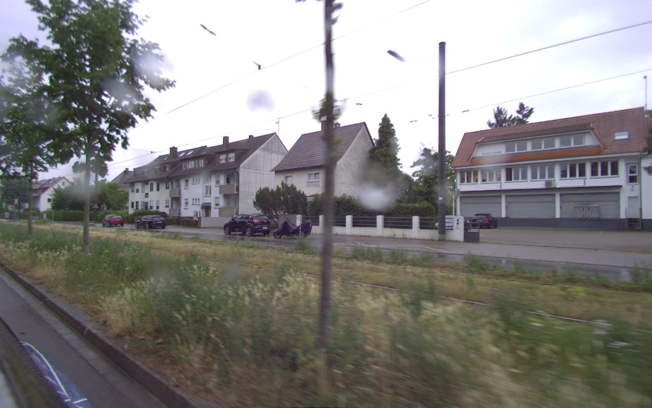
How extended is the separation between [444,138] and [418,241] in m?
6.02

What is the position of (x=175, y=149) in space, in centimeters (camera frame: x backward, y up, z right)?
(-5740, 879, -2469)

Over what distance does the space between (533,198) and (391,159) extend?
61.3ft

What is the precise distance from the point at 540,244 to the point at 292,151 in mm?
26590

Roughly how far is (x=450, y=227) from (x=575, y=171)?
34.3 m

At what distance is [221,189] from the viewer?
41.9 meters

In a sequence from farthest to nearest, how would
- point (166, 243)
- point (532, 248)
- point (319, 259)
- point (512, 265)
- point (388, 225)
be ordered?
point (388, 225), point (166, 243), point (532, 248), point (319, 259), point (512, 265)

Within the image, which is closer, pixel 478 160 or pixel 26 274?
pixel 26 274

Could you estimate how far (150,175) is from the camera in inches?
2223

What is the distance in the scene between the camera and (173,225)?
4288cm

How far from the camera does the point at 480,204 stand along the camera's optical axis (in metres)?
42.6

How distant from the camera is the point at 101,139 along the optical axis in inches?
282

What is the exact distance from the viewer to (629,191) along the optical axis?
33.5 m

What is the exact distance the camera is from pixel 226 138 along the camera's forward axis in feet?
162

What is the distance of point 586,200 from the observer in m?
35.6

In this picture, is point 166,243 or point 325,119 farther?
point 166,243

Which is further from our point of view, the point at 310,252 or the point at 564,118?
the point at 564,118

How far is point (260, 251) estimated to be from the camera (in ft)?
47.0

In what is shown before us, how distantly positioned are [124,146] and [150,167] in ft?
182

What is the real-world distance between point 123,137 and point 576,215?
138 feet

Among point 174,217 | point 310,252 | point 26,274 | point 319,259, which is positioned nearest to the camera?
point 26,274

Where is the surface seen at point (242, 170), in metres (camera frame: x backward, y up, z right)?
(-40.93, 3.74, -9.42)

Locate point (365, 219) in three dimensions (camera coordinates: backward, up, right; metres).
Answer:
(-24.01, -1.17, 3.17)
